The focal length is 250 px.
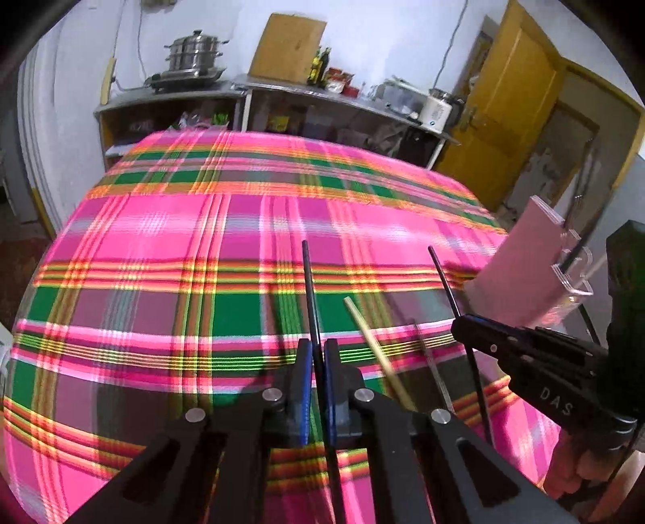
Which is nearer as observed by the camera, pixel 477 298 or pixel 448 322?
pixel 448 322

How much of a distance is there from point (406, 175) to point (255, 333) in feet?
1.43

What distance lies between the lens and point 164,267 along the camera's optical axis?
175 millimetres

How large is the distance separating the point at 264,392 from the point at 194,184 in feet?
0.88

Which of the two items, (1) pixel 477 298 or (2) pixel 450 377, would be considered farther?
(1) pixel 477 298

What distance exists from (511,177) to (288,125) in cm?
173.5

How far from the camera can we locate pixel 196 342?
0.488ft

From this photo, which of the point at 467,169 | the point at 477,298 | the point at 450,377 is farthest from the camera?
the point at 467,169

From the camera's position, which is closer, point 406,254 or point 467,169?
point 406,254

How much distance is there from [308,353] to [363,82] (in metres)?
1.61

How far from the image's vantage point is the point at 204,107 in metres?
0.81

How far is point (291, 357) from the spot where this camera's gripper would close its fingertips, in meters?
0.04

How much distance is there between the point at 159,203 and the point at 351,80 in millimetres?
1461

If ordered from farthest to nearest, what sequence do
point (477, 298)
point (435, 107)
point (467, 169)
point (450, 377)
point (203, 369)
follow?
point (467, 169) > point (435, 107) > point (477, 298) > point (450, 377) > point (203, 369)

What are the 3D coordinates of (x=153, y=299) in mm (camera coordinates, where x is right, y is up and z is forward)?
(-125, -13, 156)

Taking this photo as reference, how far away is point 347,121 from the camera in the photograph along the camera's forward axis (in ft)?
4.07

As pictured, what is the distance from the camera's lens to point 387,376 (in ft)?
0.56

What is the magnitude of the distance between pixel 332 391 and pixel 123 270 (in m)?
0.19

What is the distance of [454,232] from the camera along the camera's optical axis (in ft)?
1.10

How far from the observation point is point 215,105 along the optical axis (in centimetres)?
81.4

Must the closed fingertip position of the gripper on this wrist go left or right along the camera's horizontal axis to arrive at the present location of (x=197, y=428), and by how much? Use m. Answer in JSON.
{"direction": "left", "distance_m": 0.037}

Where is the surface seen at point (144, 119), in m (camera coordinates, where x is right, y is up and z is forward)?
(-0.854, 0.791, 0.777)

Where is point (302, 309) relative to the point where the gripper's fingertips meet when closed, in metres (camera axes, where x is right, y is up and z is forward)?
(-0.013, 0.014, 0.057)

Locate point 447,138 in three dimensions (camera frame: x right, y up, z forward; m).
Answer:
(0.683, 0.766, 1.036)

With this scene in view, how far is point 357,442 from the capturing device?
67mm

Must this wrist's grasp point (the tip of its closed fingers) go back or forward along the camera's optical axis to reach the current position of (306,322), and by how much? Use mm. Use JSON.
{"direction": "forward", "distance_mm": 52}

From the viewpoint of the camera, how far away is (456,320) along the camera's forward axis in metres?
0.16
